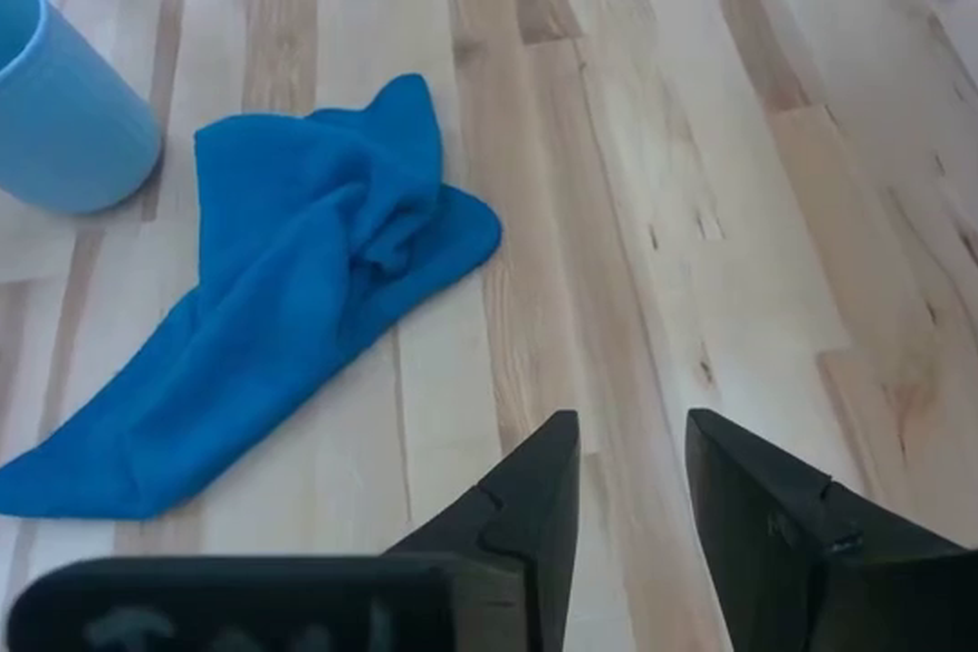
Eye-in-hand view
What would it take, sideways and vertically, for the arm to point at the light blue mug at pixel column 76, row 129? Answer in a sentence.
You point straight at the light blue mug at pixel column 76, row 129 after moving 25.8cm to the left and 4.7cm up.
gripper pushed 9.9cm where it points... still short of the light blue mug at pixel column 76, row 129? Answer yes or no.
yes
